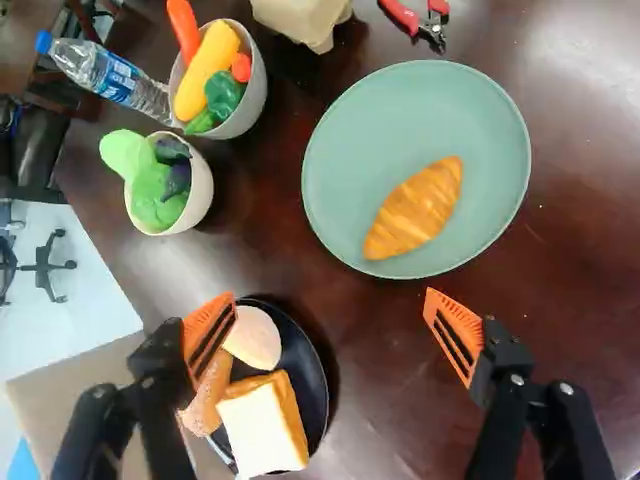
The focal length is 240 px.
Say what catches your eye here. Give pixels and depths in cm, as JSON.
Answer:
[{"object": "round sage-green plate", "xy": [341, 151], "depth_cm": 31.7}, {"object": "small red-handled pliers", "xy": [400, 15], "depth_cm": 29.3}, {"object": "round black plate", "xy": [305, 349], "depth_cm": 33.1}]

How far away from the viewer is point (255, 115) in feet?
1.169

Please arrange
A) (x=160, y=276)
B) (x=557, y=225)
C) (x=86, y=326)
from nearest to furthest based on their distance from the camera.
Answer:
(x=557, y=225) → (x=160, y=276) → (x=86, y=326)

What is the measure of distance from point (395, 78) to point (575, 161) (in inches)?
8.39

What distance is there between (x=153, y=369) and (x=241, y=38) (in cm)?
43.5

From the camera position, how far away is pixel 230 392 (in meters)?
0.352

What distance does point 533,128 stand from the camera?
0.247 meters

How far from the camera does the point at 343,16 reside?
31.9 cm

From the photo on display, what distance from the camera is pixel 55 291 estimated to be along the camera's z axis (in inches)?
81.79

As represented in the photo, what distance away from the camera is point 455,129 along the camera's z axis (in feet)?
0.877

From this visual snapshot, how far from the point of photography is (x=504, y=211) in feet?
0.806

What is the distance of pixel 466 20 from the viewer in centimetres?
27.2

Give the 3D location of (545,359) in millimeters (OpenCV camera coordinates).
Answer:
(224, 114, 238)

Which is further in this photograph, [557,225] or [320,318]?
[320,318]

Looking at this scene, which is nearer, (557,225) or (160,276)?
(557,225)

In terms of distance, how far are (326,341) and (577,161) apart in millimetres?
347

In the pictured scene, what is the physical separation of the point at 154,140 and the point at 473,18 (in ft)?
1.554

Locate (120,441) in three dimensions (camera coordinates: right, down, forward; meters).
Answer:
(-0.092, 0.086, 0.101)
